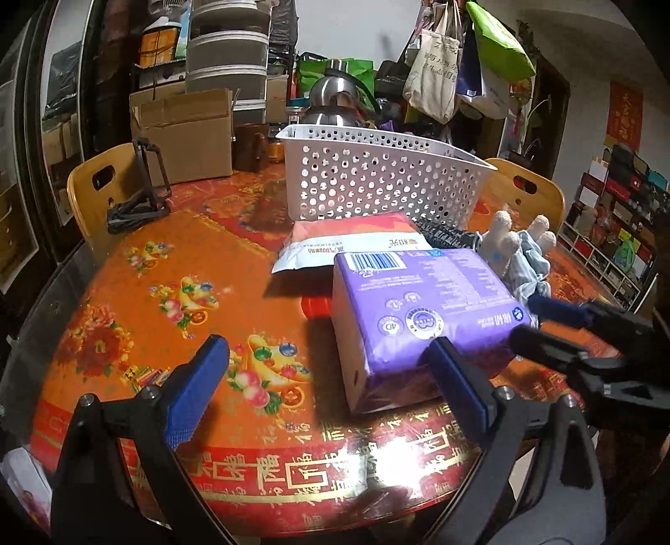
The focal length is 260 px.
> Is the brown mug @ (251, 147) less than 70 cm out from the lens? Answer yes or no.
yes
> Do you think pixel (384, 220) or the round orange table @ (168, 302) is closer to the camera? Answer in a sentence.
The round orange table @ (168, 302) is nearer the lens.
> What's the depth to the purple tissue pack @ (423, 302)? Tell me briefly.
13.4 cm, roughly.
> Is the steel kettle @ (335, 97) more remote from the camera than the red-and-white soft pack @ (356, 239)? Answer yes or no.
yes
